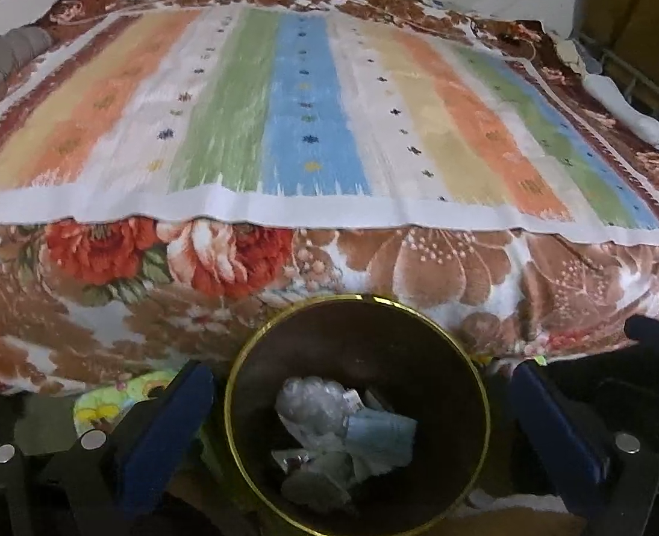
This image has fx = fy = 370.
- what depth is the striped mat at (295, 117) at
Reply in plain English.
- 19.2 in, roughly.
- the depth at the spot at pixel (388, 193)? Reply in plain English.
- The depth is 15.8 in.
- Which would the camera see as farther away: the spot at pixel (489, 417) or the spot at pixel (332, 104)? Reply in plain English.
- I think the spot at pixel (332, 104).
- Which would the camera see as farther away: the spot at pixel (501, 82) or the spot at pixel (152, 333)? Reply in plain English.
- It's the spot at pixel (501, 82).
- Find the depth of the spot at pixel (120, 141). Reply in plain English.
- Looks like 15.6 in.
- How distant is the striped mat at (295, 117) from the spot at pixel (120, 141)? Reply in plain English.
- Just about 9.6 in.
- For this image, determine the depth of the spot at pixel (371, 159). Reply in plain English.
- Looks like 17.5 in.
